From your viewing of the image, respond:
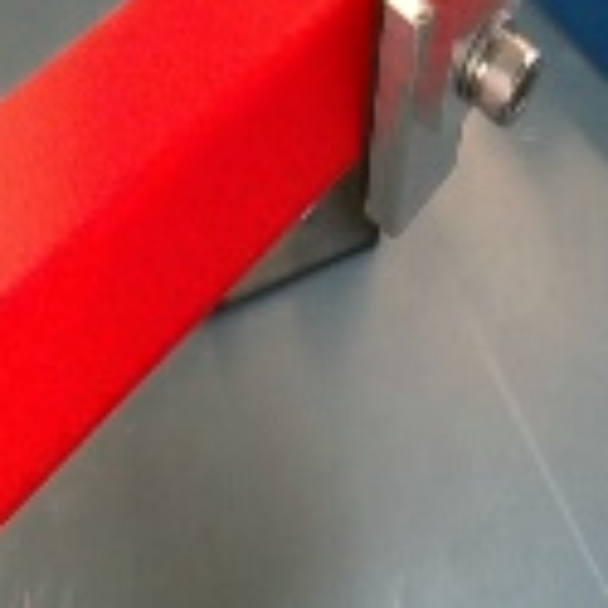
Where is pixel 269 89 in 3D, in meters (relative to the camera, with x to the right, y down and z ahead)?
(-0.006, -0.026, 0.120)

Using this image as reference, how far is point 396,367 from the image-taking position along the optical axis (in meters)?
0.338

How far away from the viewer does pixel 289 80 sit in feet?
0.404

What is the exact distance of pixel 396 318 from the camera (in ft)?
1.145

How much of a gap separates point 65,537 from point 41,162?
0.705ft

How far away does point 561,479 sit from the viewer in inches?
12.59

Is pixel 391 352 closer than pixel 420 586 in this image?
No

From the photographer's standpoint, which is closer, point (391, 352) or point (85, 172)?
point (85, 172)

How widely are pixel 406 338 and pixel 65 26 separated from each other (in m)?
0.235

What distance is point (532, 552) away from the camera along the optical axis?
306 millimetres

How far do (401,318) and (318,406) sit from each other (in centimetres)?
5.2

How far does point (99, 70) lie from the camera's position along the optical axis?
11.6cm

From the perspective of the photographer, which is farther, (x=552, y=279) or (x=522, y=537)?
(x=552, y=279)

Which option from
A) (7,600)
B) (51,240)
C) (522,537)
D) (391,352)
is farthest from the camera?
(391,352)

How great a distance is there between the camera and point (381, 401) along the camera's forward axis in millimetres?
331

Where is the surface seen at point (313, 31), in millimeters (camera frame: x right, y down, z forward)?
(2, -34, 123)

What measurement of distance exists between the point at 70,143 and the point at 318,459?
22.2 cm

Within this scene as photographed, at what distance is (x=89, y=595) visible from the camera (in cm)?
28.9

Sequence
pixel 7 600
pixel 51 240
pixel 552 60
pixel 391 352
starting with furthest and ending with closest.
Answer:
1. pixel 552 60
2. pixel 391 352
3. pixel 7 600
4. pixel 51 240

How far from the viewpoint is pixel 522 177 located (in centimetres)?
38.9

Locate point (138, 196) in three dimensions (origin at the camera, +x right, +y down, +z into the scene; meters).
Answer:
(-0.024, -0.012, 0.109)

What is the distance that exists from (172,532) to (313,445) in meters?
0.063
